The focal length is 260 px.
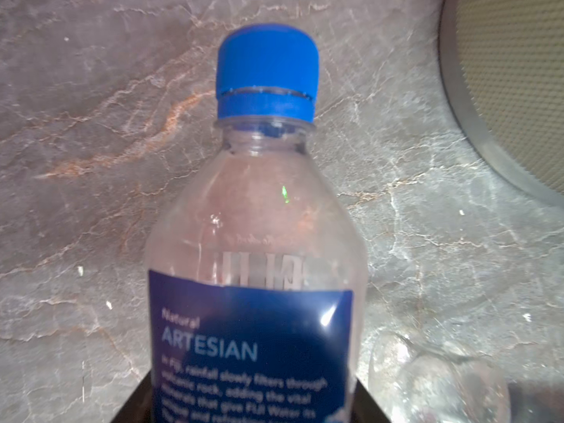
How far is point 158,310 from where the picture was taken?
60 mm

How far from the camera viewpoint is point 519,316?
20.2 centimetres

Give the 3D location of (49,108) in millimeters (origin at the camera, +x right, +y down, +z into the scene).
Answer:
(-160, -66, 161)

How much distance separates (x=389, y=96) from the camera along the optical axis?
196 millimetres

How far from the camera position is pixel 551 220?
20.8 cm

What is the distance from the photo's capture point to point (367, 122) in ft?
0.632

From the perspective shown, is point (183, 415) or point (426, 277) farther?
point (426, 277)

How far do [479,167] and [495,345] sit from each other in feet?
0.375

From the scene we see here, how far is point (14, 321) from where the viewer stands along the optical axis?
152mm

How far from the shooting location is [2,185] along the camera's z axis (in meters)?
0.155

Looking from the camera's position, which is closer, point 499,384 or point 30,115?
point 30,115

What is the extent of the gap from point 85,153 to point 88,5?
98mm

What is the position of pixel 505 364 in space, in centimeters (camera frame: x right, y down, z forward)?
(14.9, 9.7, 19.9)

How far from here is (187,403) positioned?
5.7 centimetres

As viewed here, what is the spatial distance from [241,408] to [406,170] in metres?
0.180

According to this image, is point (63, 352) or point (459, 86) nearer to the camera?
point (63, 352)

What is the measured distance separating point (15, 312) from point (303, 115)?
8.59 inches
